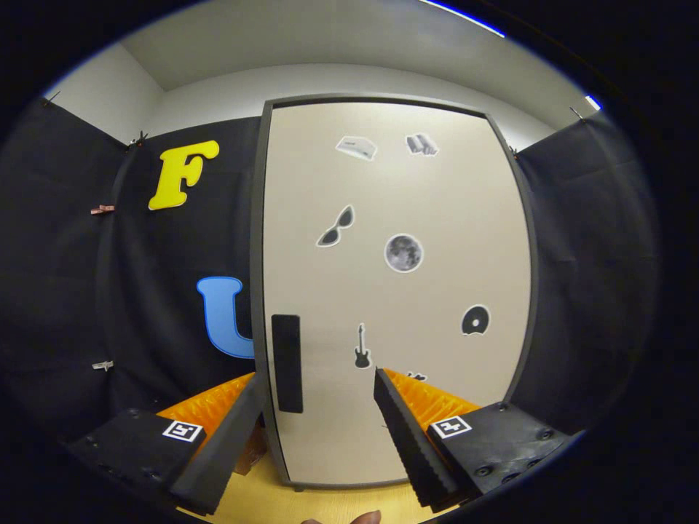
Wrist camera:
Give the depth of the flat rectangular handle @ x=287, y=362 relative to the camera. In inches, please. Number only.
11.1
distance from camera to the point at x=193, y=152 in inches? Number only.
31.5
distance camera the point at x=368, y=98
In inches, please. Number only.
12.6
